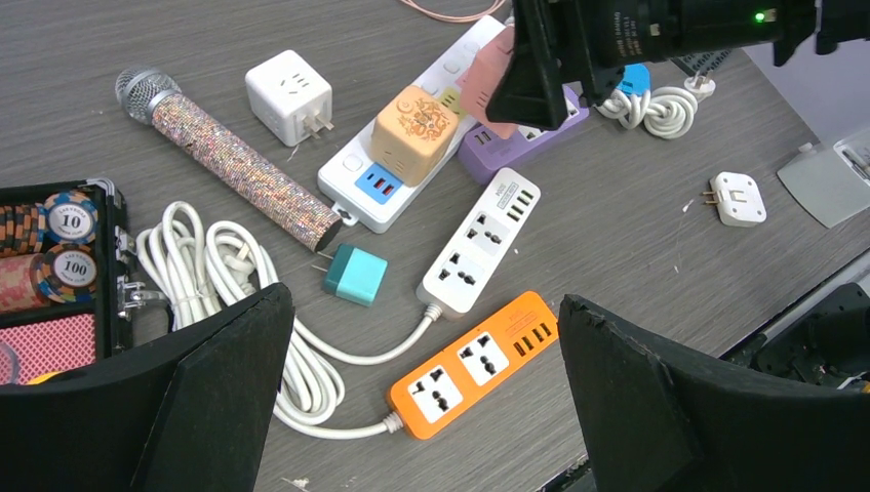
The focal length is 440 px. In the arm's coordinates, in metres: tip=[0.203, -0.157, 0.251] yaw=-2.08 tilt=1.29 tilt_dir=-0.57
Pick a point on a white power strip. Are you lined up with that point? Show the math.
White power strip: pixel (461, 272)
Where the gripper would land if lowered vertically: (369, 383)
Offset right in the picture ≈ 0.072 m
Offset up in the picture ≈ 0.093 m
Picture right, in the arm's axes = (cos(yaw), sin(yaw)) = (cos(-2.08), sin(-2.08)) = (-0.487, -0.873)
Picture up, in the arm's axes = (-sin(yaw), cos(yaw)) = (0.873, -0.487)
Move = offset right × picture right + offset up × picture up = 0.072 × (-0.487, -0.873) + 0.093 × (0.873, -0.487) = (0.046, -0.108) m
Target = tip + move = (0.203, -0.157) + (0.046, -0.108) = (0.249, -0.265) m
Distance to move = √(0.046² + (-0.108)²) = 0.117 m
Lined up (within 0.02 m)? 0.117 ≥ 0.02, so no
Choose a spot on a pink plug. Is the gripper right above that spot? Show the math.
Pink plug: pixel (484, 74)
Where the gripper would land if lowered vertically: (369, 383)
Offset right in the picture ≈ 0.072 m
Offset up in the picture ≈ 0.236 m
Picture right, in the arm's axes = (cos(yaw), sin(yaw)) = (cos(-2.08), sin(-2.08)) = (-0.487, -0.873)
Picture up, in the arm's axes = (-sin(yaw), cos(yaw)) = (0.873, -0.487)
Move = offset right × picture right + offset up × picture up = 0.072 × (-0.487, -0.873) + 0.236 × (0.873, -0.487) = (0.171, -0.178) m
Target = tip + move = (0.203, -0.157) + (0.171, -0.178) = (0.374, -0.335) m
Distance to move = √(0.171² + (-0.178)²) = 0.247 m
Lined up (within 0.02 m)? 0.247 ≥ 0.02, so no
